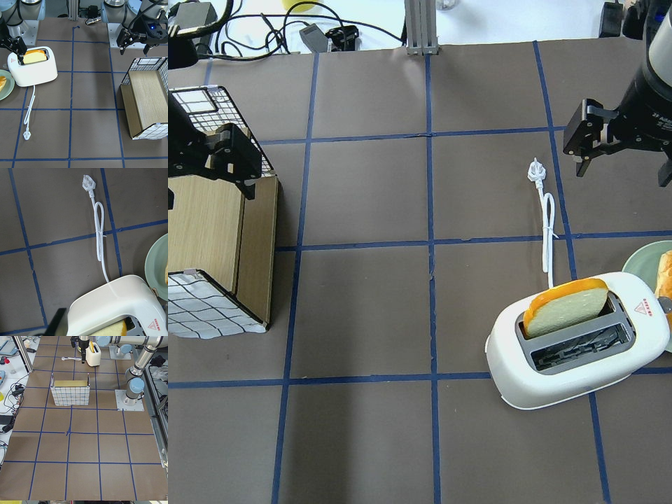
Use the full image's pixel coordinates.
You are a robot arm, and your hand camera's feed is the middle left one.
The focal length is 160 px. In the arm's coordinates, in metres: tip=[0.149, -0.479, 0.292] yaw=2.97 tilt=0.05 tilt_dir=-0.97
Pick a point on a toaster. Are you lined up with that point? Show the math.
Toaster: pixel (113, 304)
Where the gripper would land: (112, 266)
Gap right in the picture ≈ 0.000 m
Gap up in the picture ≈ -0.053 m
Picture right, in the arm's axes = (cos(yaw), sin(yaw)) = (cos(2.97), sin(2.97)) = (-0.985, 0.171)
Picture up, in the arm's axes = (-sin(yaw), cos(yaw)) = (-0.171, -0.985)
Move = gap right × picture right + gap up × picture up = 0.000 × (-0.985, 0.171) + (-0.053) × (-0.171, -0.985) = (0.009, 0.052) m
Goal = tip + move = (0.149, -0.479) + (0.009, 0.052) = (0.158, -0.427) m
Distance to move = √(0.009² + 0.052²) = 0.053 m
Lined up (within 0.02 m)? 0.053 ≥ 0.02, so no
